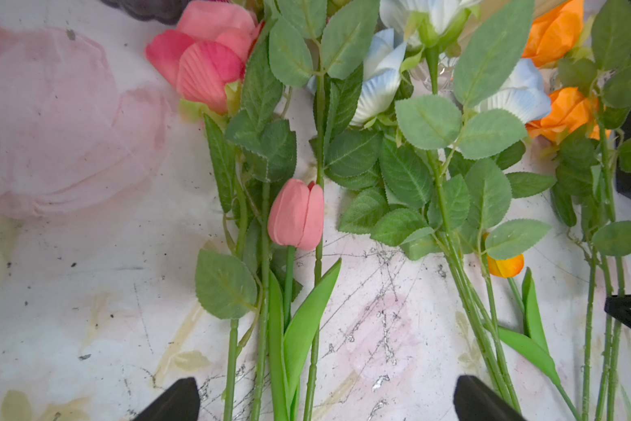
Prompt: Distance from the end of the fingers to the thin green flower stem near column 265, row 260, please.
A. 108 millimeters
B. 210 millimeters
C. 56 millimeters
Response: A

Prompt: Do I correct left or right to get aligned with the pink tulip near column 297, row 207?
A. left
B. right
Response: A

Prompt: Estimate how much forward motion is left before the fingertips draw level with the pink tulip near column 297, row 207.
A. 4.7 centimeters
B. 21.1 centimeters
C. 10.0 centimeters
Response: C

